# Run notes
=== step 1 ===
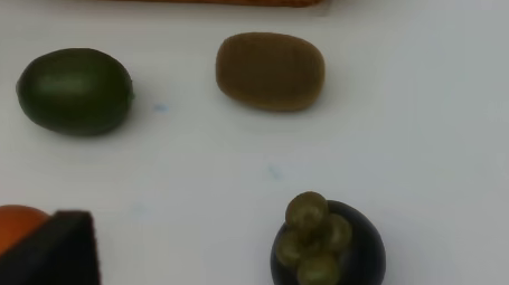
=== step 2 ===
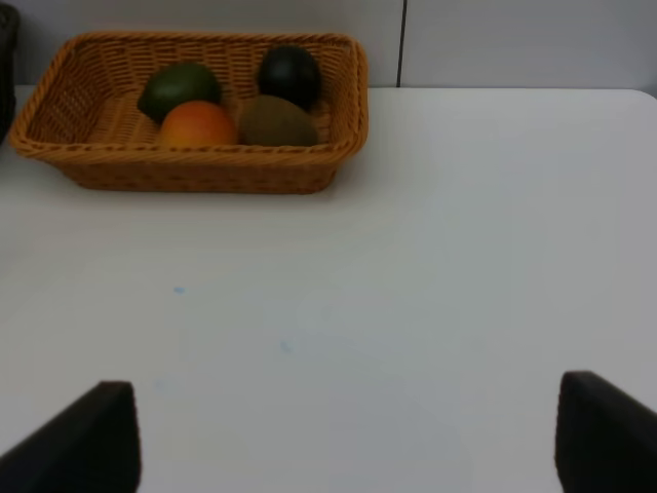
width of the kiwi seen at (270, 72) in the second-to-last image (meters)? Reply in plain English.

Edge to edge, the kiwi seen at (270, 72) in the second-to-last image spans 0.075 m.

